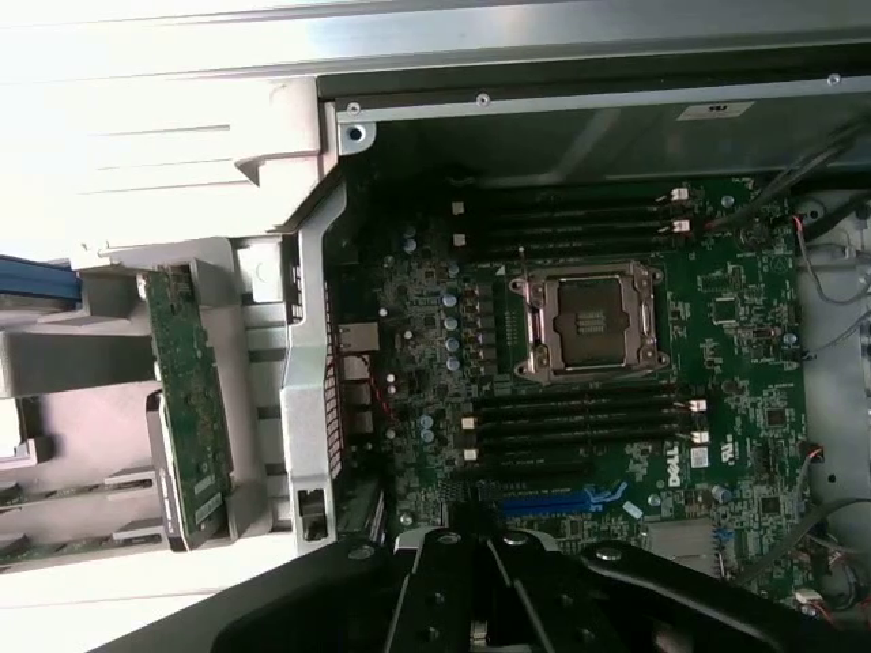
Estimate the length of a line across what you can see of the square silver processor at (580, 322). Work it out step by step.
Physical span ~ 8.4 cm
Endpoints: (527, 327), (654, 317)
Apparent span = sqrt((654 - 527)**2 + (327 - 317)**2) = 127 px
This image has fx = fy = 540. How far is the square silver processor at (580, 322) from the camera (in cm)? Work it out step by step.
Depth = focal length * physical span / apparent span = 540 * 8.4 / 127 = 35.7 cm
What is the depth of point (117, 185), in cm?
37.2
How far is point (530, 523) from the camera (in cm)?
35.2
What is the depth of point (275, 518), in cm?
37.0
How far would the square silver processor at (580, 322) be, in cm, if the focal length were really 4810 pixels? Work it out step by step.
Depth = focal length * physical span / apparent span = 4810 * 8.4 / 127 = 318.1 cm
